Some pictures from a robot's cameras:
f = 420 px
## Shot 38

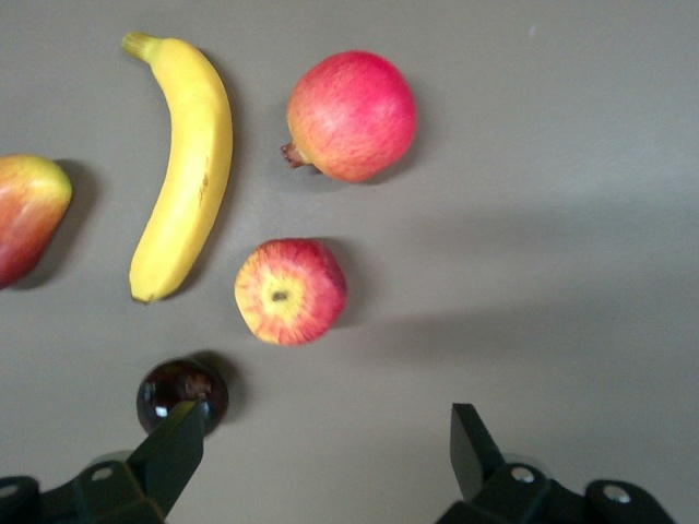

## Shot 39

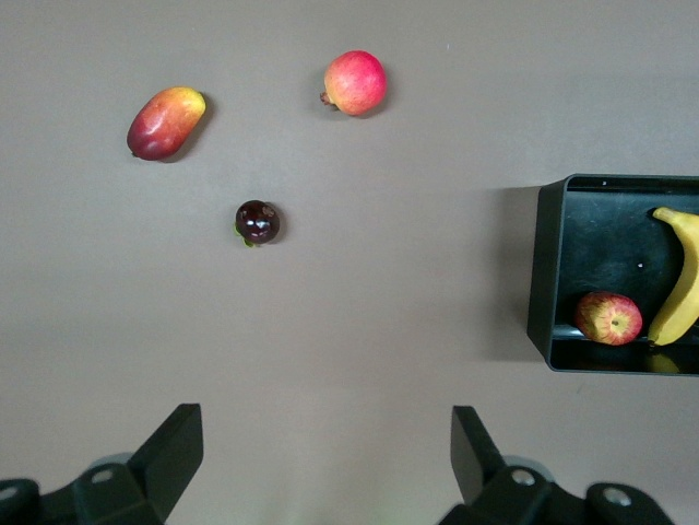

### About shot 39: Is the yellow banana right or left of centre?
right

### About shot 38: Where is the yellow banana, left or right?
left

